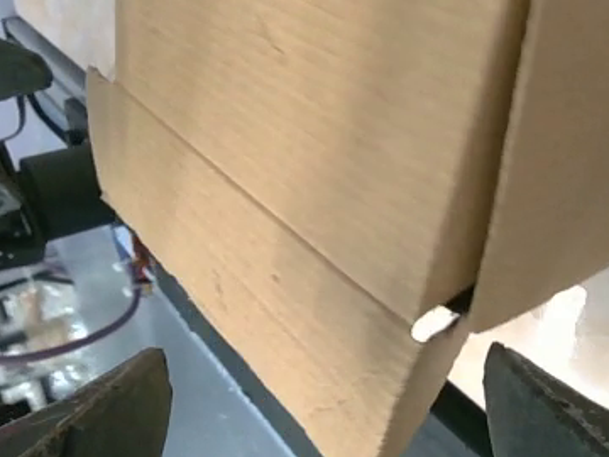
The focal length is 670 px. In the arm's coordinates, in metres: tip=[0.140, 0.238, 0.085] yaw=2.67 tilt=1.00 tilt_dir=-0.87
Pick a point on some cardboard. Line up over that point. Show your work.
Cardboard: pixel (335, 141)
Spot straight below the gripper: (360, 345)
Gap right in the picture ≈ -0.020 m
Gap up in the picture ≈ 0.041 m
Picture right, in the arm's axes = (cos(yaw), sin(yaw)) = (cos(2.67), sin(2.67)) = (-0.891, 0.454)
Picture up, in the arm's axes = (-sin(yaw), cos(yaw)) = (-0.454, -0.891)
Move = gap right × picture right + gap up × picture up = -0.020 × (-0.891, 0.454) + 0.041 × (-0.454, -0.891) = (-0.001, -0.046) m
New position = tip + move = (0.140, 0.238) + (-0.001, -0.046) = (0.139, 0.192) m
Distance to move = √((-0.001)² + (-0.046)²) = 0.046 m
Already lined up (within 0.02 m)? 0.046 ≥ 0.02, so no
